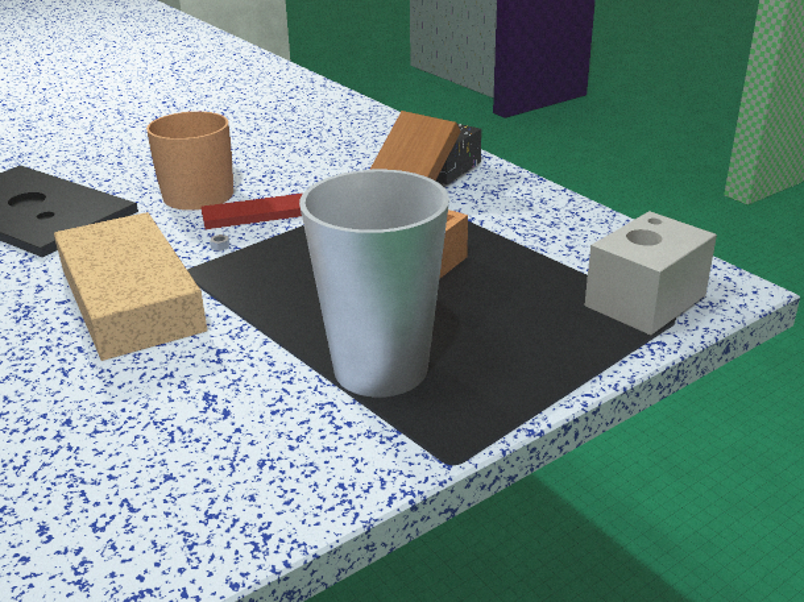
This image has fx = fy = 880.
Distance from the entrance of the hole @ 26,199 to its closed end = 0.6 centimeters
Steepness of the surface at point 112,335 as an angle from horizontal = 90 degrees
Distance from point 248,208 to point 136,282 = 16.3 centimeters
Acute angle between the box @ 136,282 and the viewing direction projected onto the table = 27 degrees
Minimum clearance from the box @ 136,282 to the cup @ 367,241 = 9.0 centimeters
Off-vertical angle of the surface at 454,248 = 0 degrees
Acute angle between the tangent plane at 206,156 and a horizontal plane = 89 degrees
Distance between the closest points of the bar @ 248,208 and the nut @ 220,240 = 2.5 centimeters
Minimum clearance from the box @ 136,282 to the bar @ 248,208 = 4.4 centimeters
